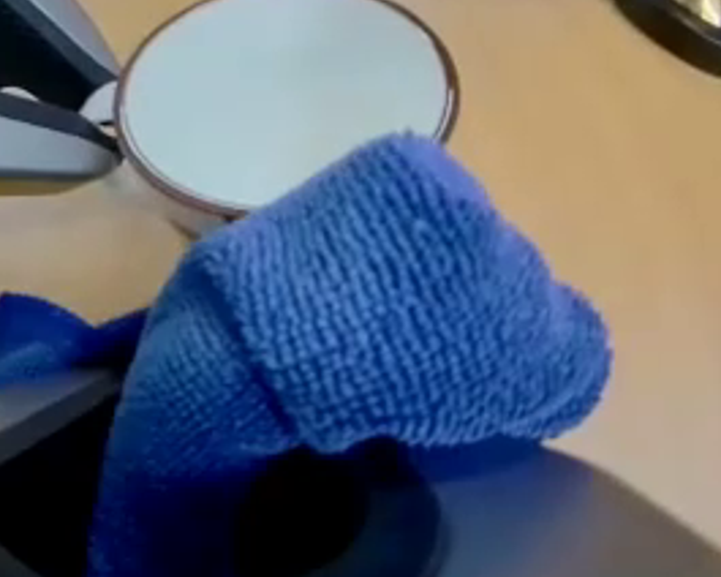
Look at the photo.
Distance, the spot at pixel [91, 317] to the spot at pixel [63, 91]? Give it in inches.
3.6
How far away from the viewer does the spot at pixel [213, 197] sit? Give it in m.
0.091
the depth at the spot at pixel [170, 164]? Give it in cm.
8.9
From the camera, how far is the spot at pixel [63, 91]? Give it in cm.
9.1
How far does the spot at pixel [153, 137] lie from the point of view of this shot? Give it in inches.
3.5
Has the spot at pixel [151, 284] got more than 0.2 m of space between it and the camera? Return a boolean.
false
